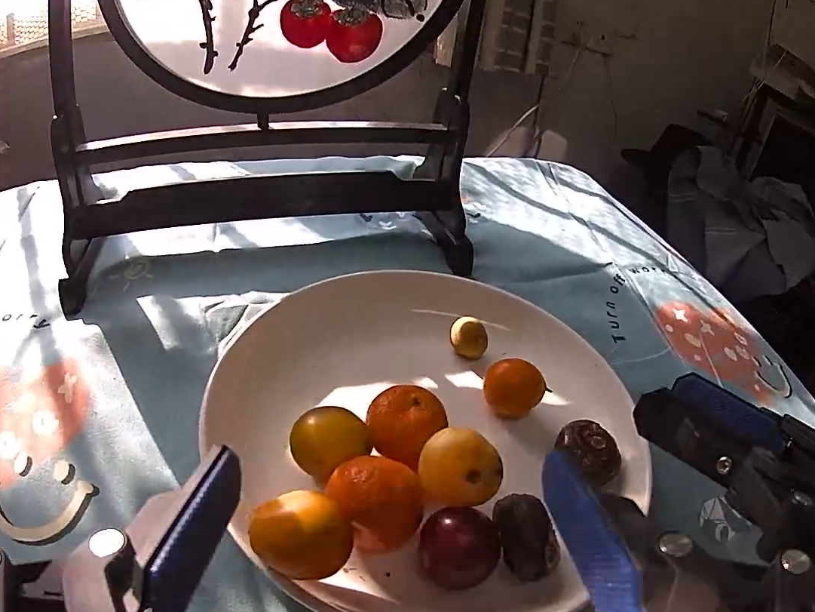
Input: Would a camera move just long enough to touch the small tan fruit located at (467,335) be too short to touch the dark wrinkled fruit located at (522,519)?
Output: No.
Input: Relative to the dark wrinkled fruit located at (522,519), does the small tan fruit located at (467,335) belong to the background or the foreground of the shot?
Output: The background.
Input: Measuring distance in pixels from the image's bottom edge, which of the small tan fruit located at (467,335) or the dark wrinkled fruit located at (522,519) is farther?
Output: The small tan fruit.
